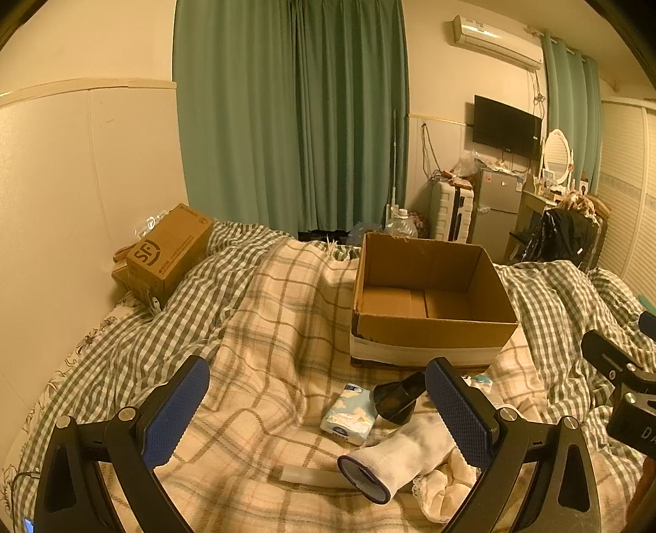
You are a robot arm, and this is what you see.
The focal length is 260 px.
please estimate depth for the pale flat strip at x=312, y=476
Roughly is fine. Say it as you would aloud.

nineteen centimetres

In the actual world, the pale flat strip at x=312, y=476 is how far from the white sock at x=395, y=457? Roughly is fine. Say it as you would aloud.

nine centimetres

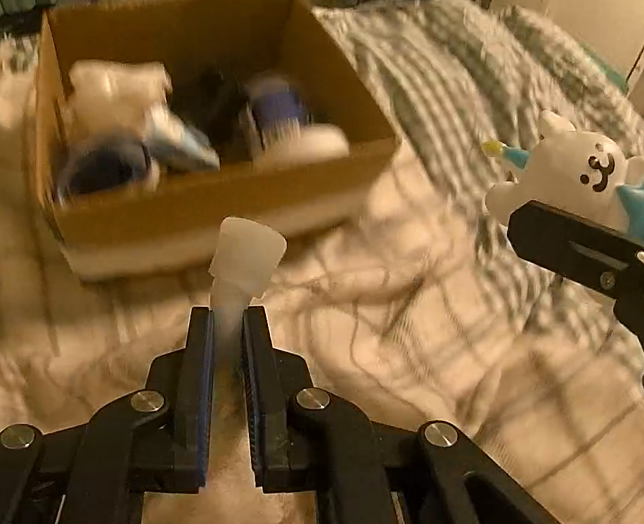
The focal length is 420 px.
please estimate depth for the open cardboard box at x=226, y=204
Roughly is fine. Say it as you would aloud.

twenty-two centimetres

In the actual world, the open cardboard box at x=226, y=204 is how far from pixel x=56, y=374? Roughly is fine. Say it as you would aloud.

fifteen centimetres

